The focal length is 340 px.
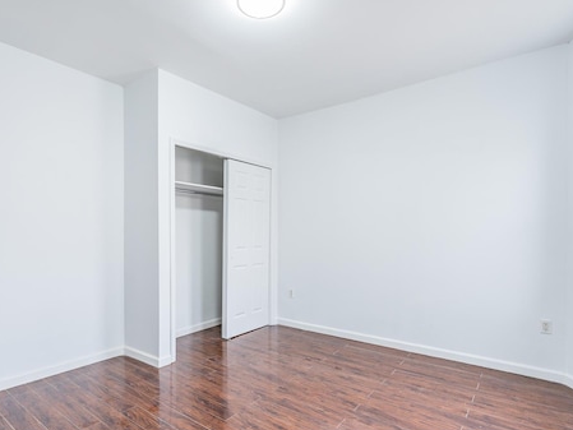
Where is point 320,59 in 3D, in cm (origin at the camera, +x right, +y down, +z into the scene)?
(30, -141, 319)

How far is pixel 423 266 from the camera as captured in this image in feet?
12.2

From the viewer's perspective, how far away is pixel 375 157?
4083mm

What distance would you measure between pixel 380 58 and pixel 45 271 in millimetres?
3584

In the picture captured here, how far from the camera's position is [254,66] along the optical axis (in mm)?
3303

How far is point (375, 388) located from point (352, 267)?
1.56 meters

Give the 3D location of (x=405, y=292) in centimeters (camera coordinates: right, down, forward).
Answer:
(128, 86, 381)

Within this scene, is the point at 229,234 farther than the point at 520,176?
Yes

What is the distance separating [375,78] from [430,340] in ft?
9.11

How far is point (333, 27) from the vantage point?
269 cm

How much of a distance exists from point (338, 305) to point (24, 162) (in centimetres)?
361

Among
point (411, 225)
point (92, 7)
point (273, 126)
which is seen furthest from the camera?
point (273, 126)

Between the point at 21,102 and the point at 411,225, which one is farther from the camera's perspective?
the point at 411,225

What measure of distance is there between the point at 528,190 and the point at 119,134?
399cm

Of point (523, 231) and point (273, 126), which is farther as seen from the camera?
point (273, 126)

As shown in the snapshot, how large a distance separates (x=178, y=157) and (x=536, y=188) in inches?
146

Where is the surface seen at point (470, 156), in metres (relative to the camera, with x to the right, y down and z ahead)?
(1.79, -0.57, 3.52)

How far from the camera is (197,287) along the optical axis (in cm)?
438

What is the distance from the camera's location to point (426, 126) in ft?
12.4

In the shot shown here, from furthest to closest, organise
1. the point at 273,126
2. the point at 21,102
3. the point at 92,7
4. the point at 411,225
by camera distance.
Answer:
the point at 273,126
the point at 411,225
the point at 21,102
the point at 92,7

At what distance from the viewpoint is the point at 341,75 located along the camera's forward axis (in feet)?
11.7

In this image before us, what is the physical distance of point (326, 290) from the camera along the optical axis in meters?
4.38

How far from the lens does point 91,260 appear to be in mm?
3222
